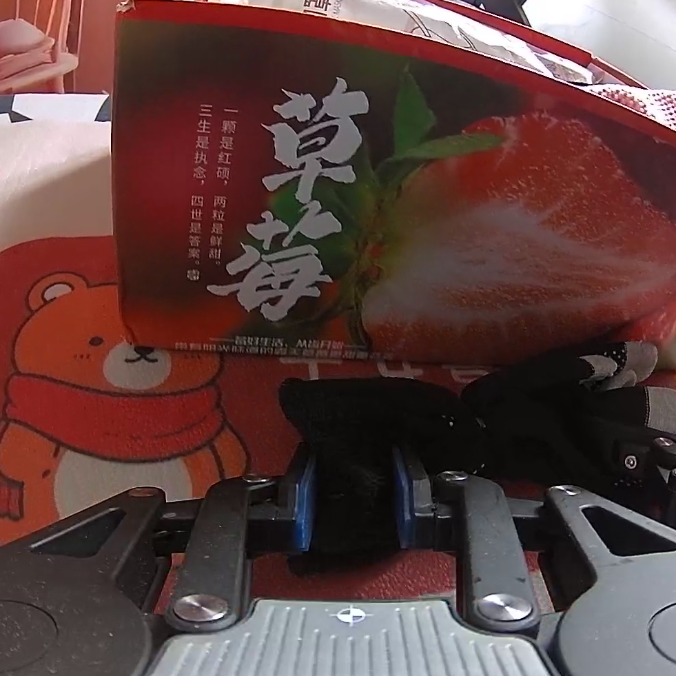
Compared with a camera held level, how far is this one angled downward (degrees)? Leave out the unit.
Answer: 43
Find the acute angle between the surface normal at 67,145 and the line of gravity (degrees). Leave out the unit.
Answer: 0
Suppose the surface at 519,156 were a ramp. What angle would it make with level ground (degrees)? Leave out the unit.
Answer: 89
